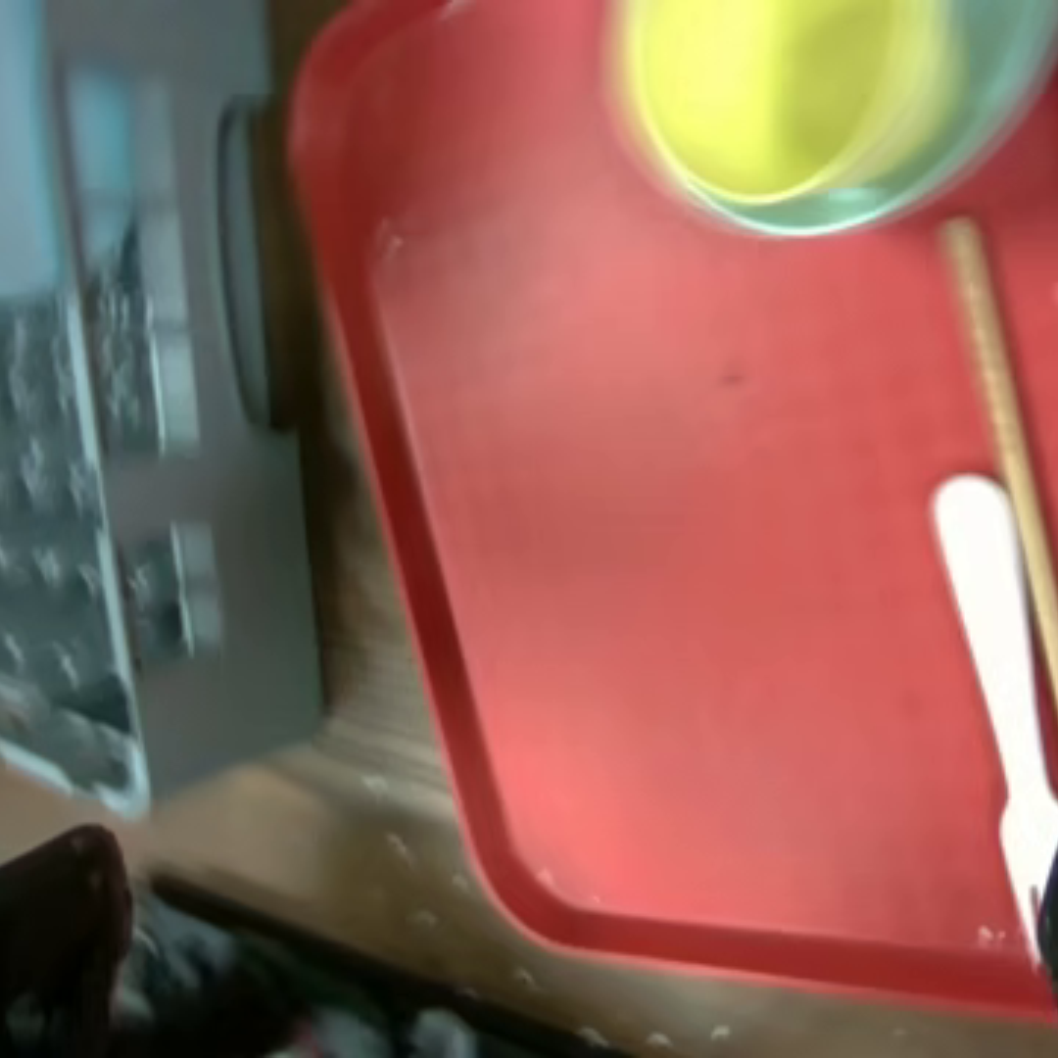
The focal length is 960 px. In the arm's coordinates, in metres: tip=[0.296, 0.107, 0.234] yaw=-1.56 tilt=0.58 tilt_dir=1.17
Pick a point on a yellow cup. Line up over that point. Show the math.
Yellow cup: at (792, 92)
Going straight down, the gripper lands at: (988, 502)
Offset right in the image: about -0.039 m
Offset up in the image: about 0.108 m
Image right, in the arm's axes = (cos(yaw), sin(yaw)) = (cos(-1.56), sin(-1.56)) = (0.011, -1.000)
Image up, in the arm's axes = (-sin(yaw), cos(yaw)) = (1.000, 0.011)
Move = offset right * image right + offset up * image up = -0.039 * (0.011, -1.000) + 0.108 * (1.000, 0.011) = (0.108, 0.040) m
Target = tip + move = (0.296, 0.107) + (0.108, 0.040) = (0.404, 0.147) m
Length of the move = sqrt(0.108^2 + 0.040^2) = 0.115 m
Lined up to begin with (within 0.02 m)? 0.115 >= 0.02, so no
